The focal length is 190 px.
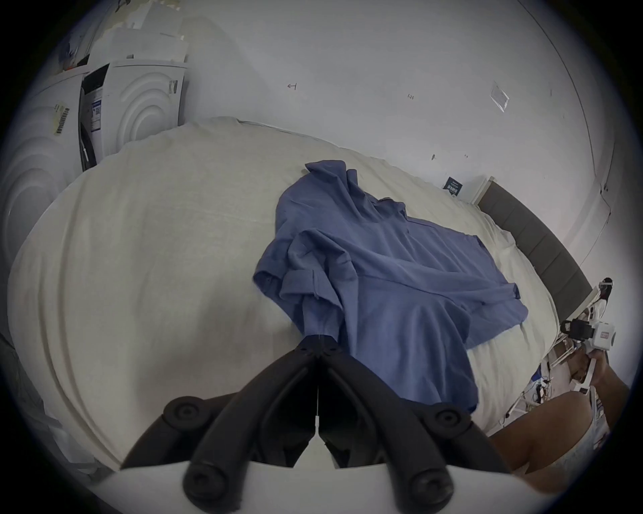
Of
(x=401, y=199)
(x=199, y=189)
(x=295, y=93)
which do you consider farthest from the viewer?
(x=295, y=93)

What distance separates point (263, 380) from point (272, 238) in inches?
6.85

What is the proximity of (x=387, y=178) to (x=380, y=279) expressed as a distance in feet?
1.754

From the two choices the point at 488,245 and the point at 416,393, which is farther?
the point at 488,245

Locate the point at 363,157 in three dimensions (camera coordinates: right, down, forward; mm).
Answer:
(194, -472, 802)

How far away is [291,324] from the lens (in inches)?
6.09

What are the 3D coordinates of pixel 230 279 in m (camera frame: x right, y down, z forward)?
(-0.086, 0.021, 0.164)

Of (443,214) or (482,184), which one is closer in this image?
(443,214)

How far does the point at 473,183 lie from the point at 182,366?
5.976 feet

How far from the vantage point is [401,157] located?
1033 millimetres

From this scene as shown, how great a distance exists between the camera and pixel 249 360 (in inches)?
4.80

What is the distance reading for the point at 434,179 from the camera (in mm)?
1138

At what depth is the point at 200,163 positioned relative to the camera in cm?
29.8

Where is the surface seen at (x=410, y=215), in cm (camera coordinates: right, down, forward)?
(21.0, -10.0, 41.3)

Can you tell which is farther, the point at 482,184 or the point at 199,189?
the point at 482,184

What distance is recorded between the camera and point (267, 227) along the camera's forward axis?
0.755ft

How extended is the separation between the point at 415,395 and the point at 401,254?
0.635 feet

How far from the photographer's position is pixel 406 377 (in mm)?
140

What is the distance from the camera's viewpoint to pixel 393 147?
98.8cm

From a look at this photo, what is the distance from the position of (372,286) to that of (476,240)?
1.790 feet

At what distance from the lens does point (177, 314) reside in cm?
12.3

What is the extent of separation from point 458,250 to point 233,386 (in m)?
0.478

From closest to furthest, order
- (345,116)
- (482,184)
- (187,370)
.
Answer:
(187,370) < (345,116) < (482,184)
